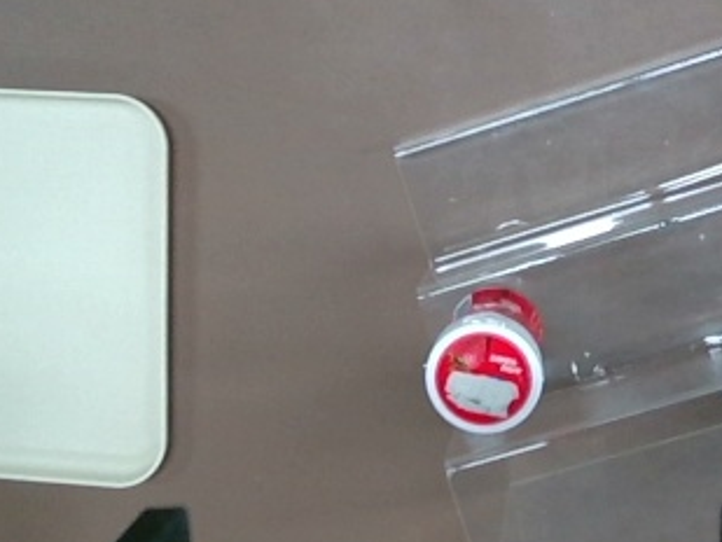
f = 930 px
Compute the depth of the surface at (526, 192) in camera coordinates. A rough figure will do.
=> 57 centimeters
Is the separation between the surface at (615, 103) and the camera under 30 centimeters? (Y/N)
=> N
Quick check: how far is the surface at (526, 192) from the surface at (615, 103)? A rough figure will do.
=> 8 centimeters
